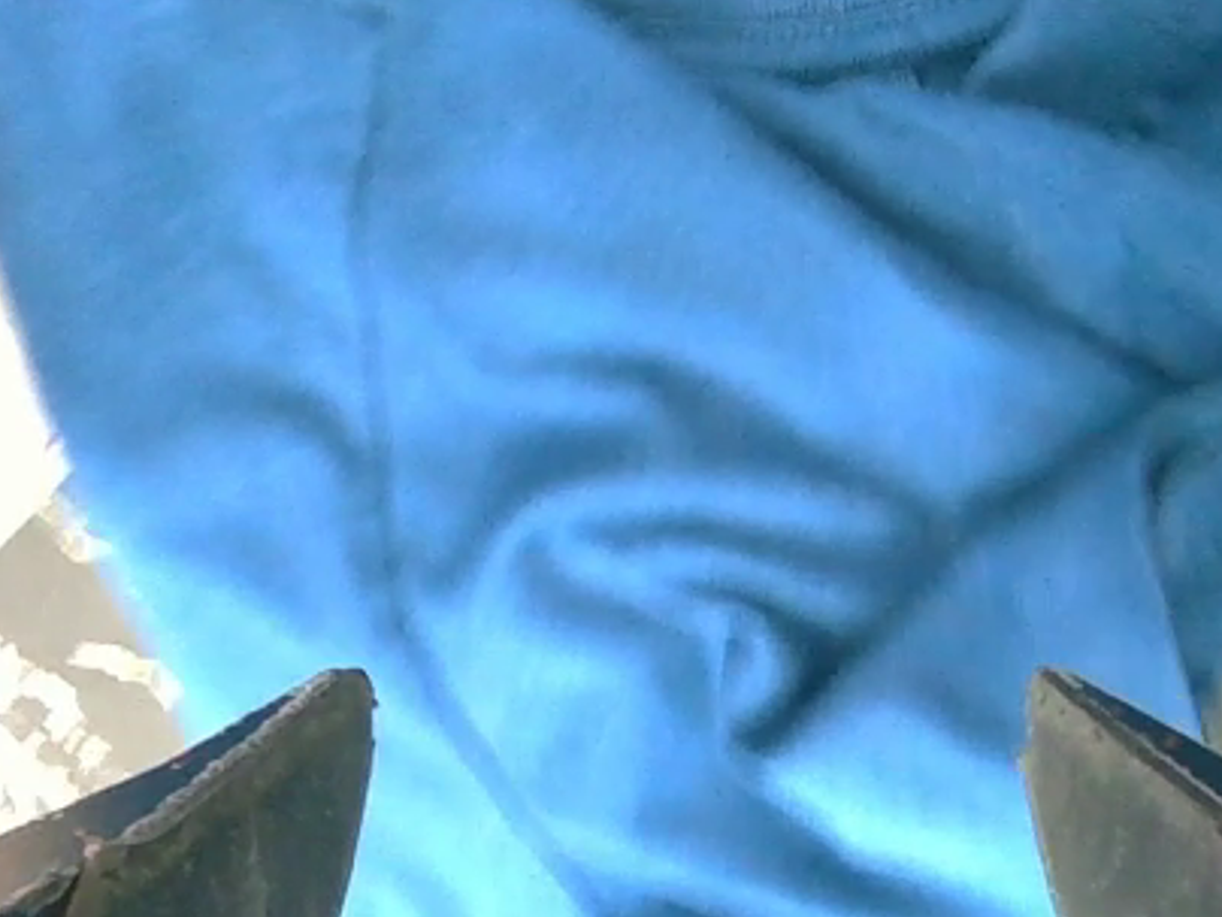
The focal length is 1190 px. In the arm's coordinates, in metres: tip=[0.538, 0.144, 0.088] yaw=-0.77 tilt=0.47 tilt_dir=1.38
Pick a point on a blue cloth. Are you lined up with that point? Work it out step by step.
Blue cloth: pixel (703, 331)
Spot straight below the gripper: (798, 478)
Error right in the image ≈ -0.017 m
Error up in the image ≈ 0.026 m
Image right, in the arm's axes = (cos(yaw), sin(yaw)) = (cos(-0.77), sin(-0.77)) = (0.718, -0.696)
Image up, in the arm's axes = (-sin(yaw), cos(yaw)) = (0.696, 0.718)
Move = error right × image right + error up × image up = -0.017 × (0.718, -0.696) + 0.026 × (0.696, 0.718) = (0.006, 0.030) m
Goal = tip + move = (0.538, 0.144) + (0.006, 0.030) = (0.544, 0.174) m
Length of the move = √(0.006² + 0.030²) = 0.031 m
Lined up (within 0.02 m)? 0.031 ≥ 0.02, so no
